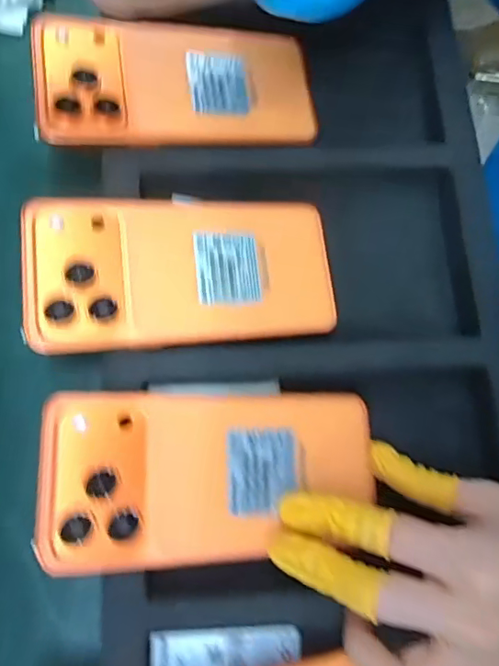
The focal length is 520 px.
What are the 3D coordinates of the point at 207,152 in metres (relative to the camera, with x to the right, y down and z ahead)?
(-0.024, -0.103, 0.295)

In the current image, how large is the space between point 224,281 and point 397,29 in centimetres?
22.9

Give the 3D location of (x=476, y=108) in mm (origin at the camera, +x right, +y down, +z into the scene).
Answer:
(378, -376, 879)

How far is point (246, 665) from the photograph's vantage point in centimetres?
26.2

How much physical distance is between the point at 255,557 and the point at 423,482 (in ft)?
0.29

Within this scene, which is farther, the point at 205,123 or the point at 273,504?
the point at 205,123

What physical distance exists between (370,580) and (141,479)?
110mm

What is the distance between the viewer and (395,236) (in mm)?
331

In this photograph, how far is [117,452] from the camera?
0.810 ft

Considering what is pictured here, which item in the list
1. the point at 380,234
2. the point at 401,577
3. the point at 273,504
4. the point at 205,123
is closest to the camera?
the point at 401,577

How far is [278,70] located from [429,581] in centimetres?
28.8

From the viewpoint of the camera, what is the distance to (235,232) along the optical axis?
289 millimetres

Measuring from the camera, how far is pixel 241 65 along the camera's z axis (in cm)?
31.2

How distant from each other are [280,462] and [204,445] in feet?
0.13

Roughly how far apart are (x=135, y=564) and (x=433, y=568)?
12.8cm

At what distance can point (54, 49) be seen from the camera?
276 mm

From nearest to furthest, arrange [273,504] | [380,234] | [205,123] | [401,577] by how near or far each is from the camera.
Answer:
[401,577]
[273,504]
[205,123]
[380,234]

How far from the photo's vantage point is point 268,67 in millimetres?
318

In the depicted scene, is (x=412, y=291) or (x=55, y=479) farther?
(x=412, y=291)

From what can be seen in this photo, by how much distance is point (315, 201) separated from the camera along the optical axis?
323mm

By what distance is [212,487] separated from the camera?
25.9 centimetres

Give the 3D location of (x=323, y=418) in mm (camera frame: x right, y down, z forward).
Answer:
(38, 44, 276)

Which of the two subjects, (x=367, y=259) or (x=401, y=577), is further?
(x=367, y=259)
